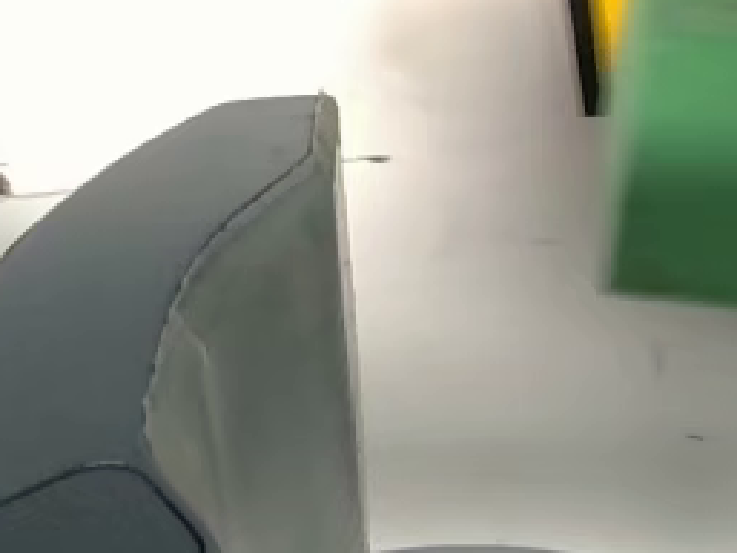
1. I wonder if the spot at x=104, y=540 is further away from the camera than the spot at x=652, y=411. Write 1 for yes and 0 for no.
0
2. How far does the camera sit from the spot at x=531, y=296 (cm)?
30.5
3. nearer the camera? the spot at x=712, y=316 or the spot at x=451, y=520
spot at x=712, y=316
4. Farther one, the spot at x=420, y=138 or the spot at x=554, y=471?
spot at x=554, y=471
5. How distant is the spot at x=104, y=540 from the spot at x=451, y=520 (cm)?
30.0
